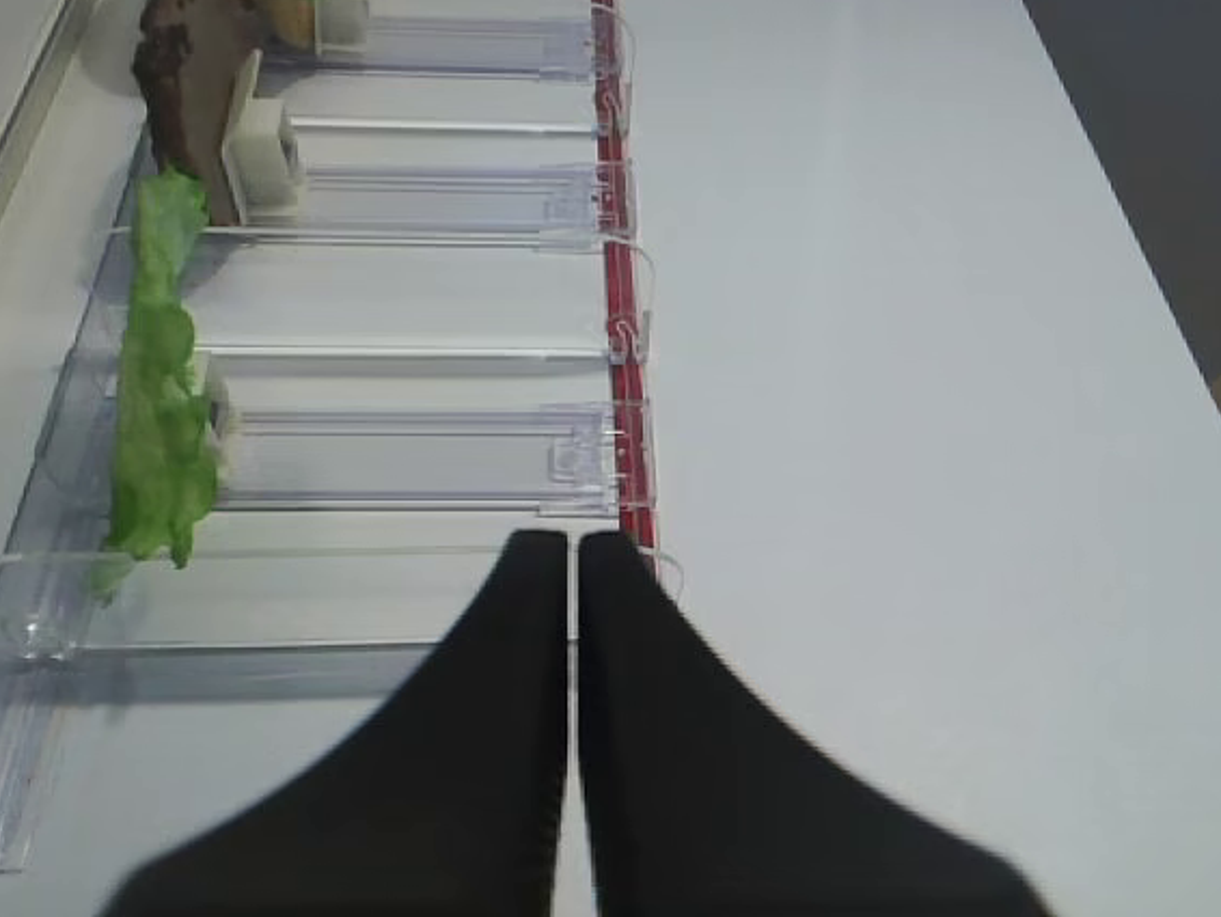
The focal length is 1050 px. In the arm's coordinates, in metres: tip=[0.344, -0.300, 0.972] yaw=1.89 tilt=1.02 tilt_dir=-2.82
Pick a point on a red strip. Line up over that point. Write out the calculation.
Red strip: at (622, 333)
Spot straight below the gripper: (570, 890)
Gap right in the picture ≈ 0.017 m
Gap up in the picture ≈ 0.180 m
Picture right, in the arm's axes = (cos(yaw), sin(yaw)) = (cos(1.89), sin(1.89)) = (-0.314, 0.949)
Picture up, in the arm's axes = (-sin(yaw), cos(yaw)) = (-0.949, -0.314)
Move = gap right × picture right + gap up × picture up = 0.017 × (-0.314, 0.949) + 0.180 × (-0.949, -0.314) = (-0.176, -0.040) m
Goal = tip + move = (0.344, -0.300) + (-0.176, -0.040) = (0.168, -0.340) m
Distance to move = √((-0.176)² + (-0.040)²) = 0.180 m
Lined up before the move (within 0.02 m)? 0.180 ≥ 0.02, so no
